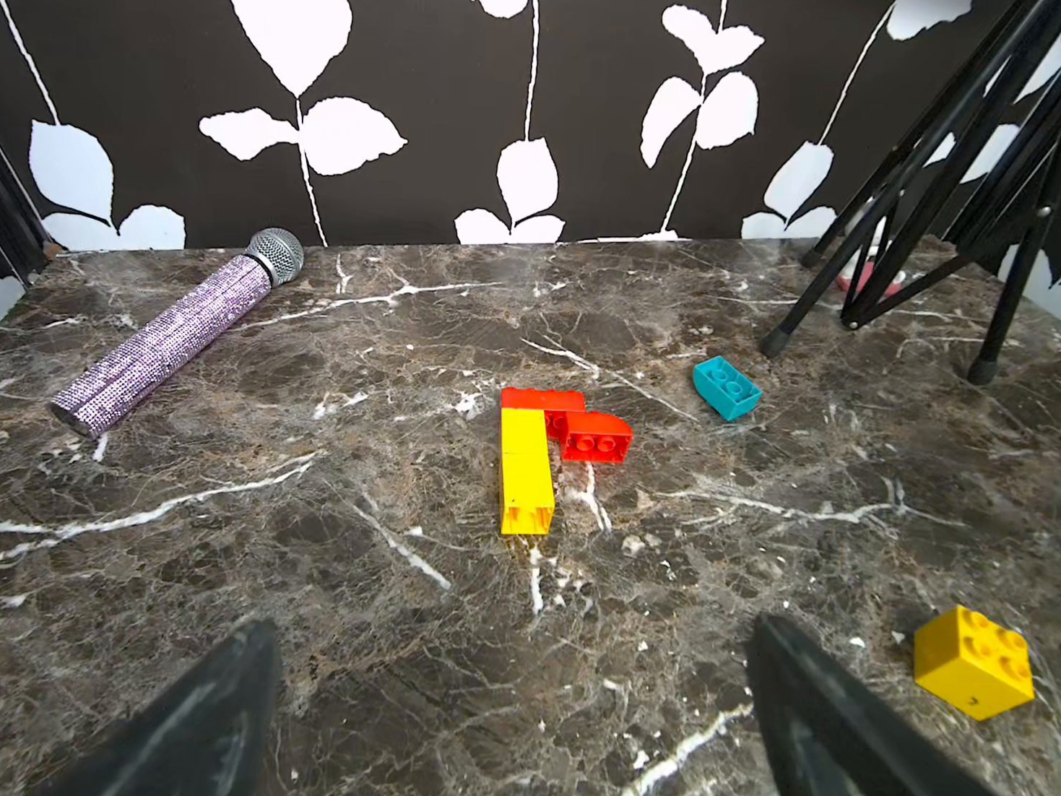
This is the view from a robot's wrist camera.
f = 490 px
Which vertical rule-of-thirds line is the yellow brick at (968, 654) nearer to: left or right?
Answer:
right
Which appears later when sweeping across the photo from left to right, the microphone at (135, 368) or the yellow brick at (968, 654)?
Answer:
the yellow brick
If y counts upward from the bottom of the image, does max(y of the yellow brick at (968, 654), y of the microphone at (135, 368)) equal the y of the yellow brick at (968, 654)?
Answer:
no
